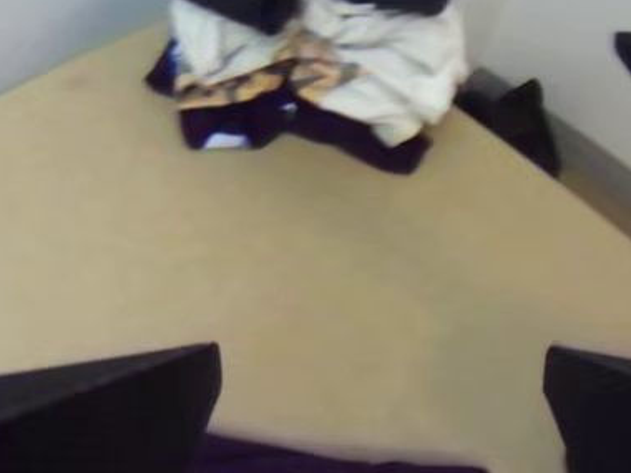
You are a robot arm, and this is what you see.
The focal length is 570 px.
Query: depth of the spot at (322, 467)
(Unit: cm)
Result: That's 36.7 centimetres.
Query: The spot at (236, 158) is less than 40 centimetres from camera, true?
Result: nope
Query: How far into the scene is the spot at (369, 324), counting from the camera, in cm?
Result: 45.6 centimetres or so.
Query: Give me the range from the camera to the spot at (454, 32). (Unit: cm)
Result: 50.5 centimetres from the camera.
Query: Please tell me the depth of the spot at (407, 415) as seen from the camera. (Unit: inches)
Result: Around 16.2 inches.
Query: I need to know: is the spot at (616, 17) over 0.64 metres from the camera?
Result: yep
